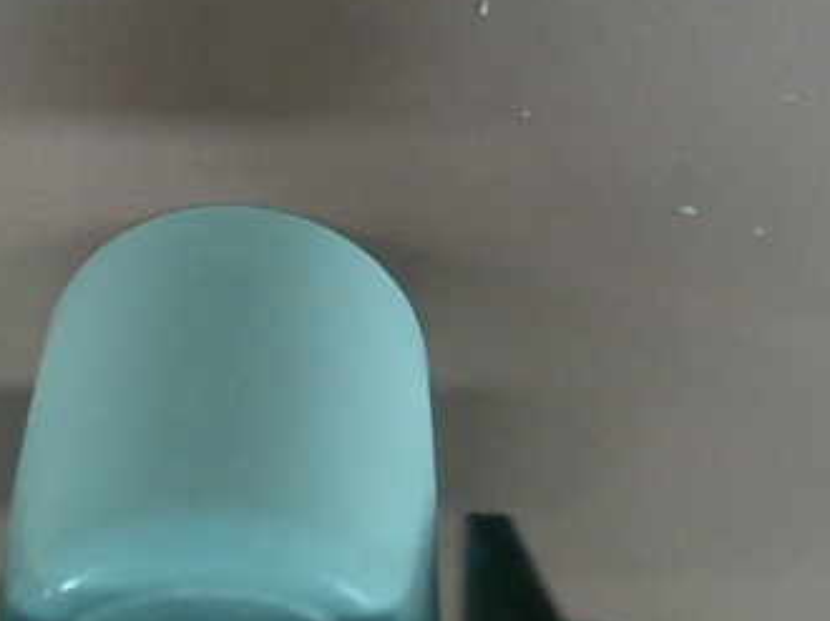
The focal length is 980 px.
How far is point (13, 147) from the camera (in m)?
0.18
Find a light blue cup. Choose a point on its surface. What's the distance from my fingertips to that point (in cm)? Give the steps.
Where the fingertips would meet: pixel (211, 544), depth ≈ 16.4 cm
Light blue cup: pixel (215, 599), depth ≈ 10.6 cm
Ahead = object depth - fingertip depth = 10.6 - 16.4 = -5.8 cm
Right of the fingertips ≈ 0.4 cm
Down from the fingertips ≈ -1.5 cm
Straight-line distance = √(ahead² + right² + down²) = √((-5.8)² + 0.4² + (-1.5)²) = 6.0 cm
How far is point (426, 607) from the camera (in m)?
0.12
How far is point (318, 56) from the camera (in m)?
0.17
